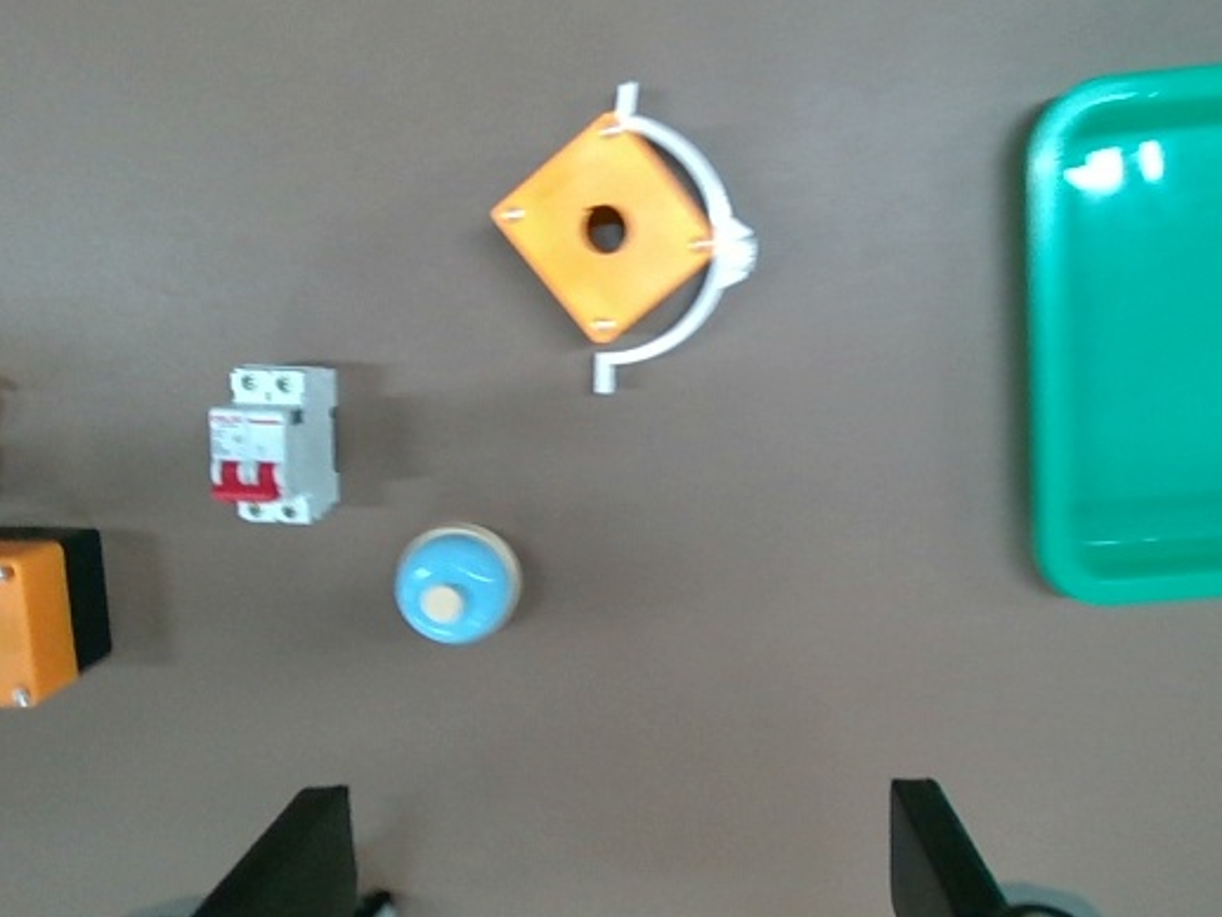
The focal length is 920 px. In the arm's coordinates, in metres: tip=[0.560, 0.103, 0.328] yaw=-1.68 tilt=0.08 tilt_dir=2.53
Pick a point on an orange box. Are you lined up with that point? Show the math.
Orange box: at (10, 594)
Where the gripper would land: (678, 463)
Error right in the picture ≈ -0.332 m
Error up in the picture ≈ -0.051 m
Picture right, in the arm's axes = (cos(yaw), sin(yaw)) = (cos(-1.68), sin(-1.68)) = (-0.109, -0.994)
Picture up, in the arm's axes = (-sin(yaw), cos(yaw)) = (0.994, -0.109)
Move = error right × picture right + error up × picture up = -0.332 × (-0.109, -0.994) + (-0.051) × (0.994, -0.109) = (-0.015, 0.336) m
New position = tip + move = (0.560, 0.103) + (-0.015, 0.336) = (0.545, 0.439) m
Distance to move = √((-0.015)² + 0.336²) = 0.336 m
Lined up (within 0.02 m)? 0.336 ≥ 0.02, so no
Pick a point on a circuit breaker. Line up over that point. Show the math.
Circuit breaker: at (275, 428)
Where the gripper would land: (678, 463)
Error right in the picture ≈ -0.188 m
Error up in the picture ≈ 0.031 m
Picture right, in the arm's axes = (cos(yaw), sin(yaw)) = (cos(-1.68), sin(-1.68)) = (-0.109, -0.994)
Picture up, in the arm's axes = (-sin(yaw), cos(yaw)) = (0.994, -0.109)
Move = error right × picture right + error up × picture up = -0.188 × (-0.109, -0.994) + 0.031 × (0.994, -0.109) = (0.051, 0.183) m
New position = tip + move = (0.560, 0.103) + (0.051, 0.183) = (0.611, 0.286) m
Distance to move = √(0.051² + 0.183²) = 0.190 m
Lined up before moving (within 0.02 m)? 0.190 ≥ 0.02, so no
